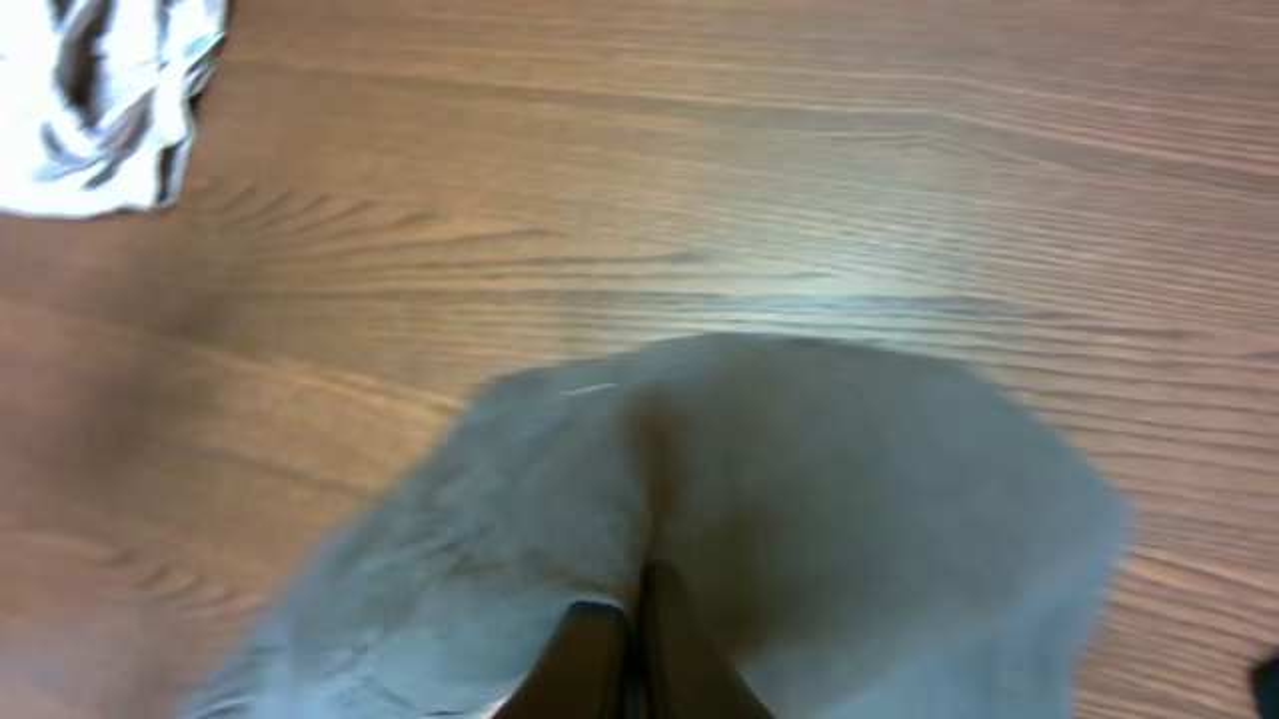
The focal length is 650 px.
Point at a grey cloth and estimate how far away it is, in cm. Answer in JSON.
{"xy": [886, 526], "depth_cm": 37.1}
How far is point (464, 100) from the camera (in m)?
0.44
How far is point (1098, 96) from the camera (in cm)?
35.8
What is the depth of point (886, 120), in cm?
38.0
